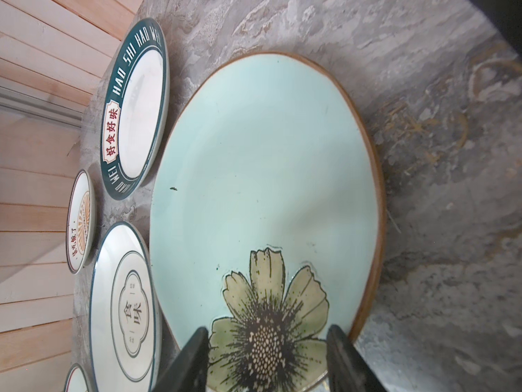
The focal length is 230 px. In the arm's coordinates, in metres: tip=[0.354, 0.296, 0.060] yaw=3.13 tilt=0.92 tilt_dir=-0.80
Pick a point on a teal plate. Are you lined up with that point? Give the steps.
Teal plate: pixel (268, 212)
Where the gripper would land if lowered vertically: (264, 339)
Offset right in the picture ≈ -0.029 m
Offset up in the picture ≈ 0.054 m
Picture right, in the arm's axes = (cos(yaw), sin(yaw)) = (cos(3.13), sin(3.13)) = (-1.000, 0.012)
Picture up, in the arm's axes = (-sin(yaw), cos(yaw)) = (-0.012, -1.000)
Move = offset right · picture right + offset up · picture up = -0.029 · (-1.000, 0.012) + 0.054 · (-0.012, -1.000) = (0.028, -0.054) m
Target = tip + move = (0.354, 0.296) + (0.028, -0.054) = (0.382, 0.242) m
Length of the move = √(0.028² + (-0.054)²) = 0.061 m
Lined up (within 0.02 m)? 0.061 ≥ 0.02, so no
